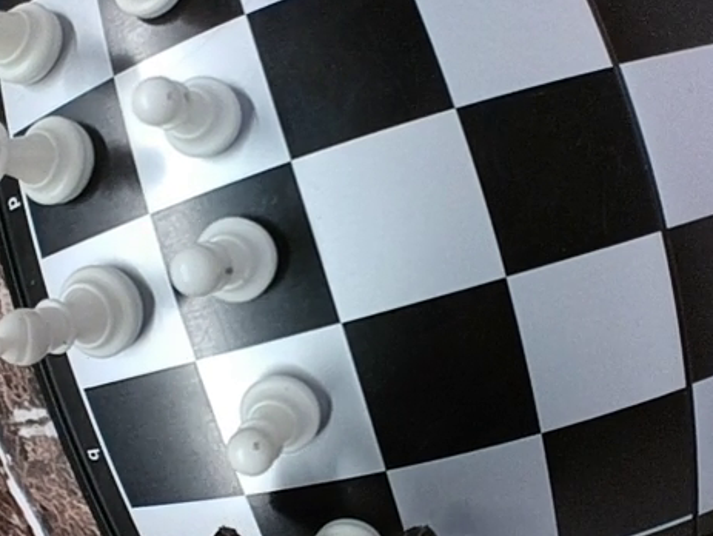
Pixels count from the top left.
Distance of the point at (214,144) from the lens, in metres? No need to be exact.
0.09 metres.
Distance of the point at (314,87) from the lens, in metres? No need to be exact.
0.09 metres.
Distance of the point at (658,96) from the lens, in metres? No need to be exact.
0.09 metres.
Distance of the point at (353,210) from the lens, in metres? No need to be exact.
0.10 metres.
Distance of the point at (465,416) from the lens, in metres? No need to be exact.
0.10 metres.
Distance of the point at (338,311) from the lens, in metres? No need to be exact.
0.10 metres.
